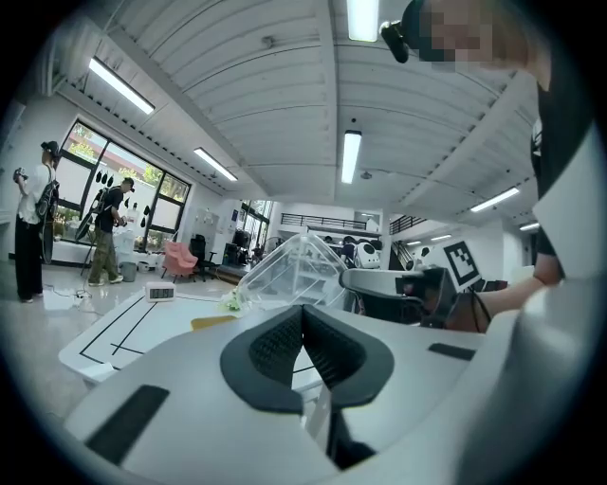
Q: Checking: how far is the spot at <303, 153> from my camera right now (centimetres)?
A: Estimated at 232 centimetres.
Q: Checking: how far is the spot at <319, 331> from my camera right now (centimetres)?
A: Estimated at 8 centimetres.
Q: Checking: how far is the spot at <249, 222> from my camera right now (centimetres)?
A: Estimated at 455 centimetres.
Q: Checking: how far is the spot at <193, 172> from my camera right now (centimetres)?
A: Estimated at 318 centimetres.
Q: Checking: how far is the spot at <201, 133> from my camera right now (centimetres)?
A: Estimated at 177 centimetres.
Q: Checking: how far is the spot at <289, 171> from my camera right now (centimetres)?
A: Estimated at 297 centimetres.
